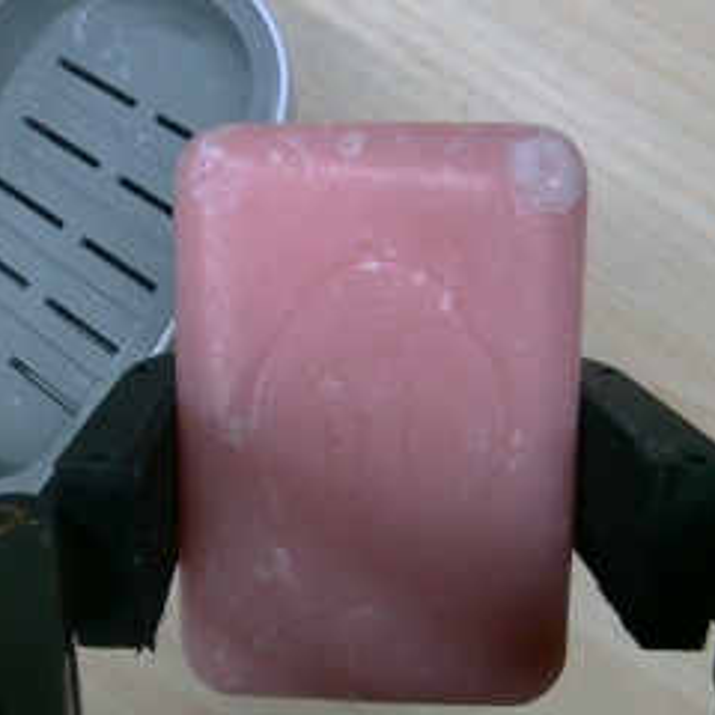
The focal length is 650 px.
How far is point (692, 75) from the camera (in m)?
0.181
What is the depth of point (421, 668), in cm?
8.1
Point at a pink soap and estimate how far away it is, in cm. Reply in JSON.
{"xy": [379, 239], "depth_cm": 7.5}
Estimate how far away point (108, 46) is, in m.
0.159
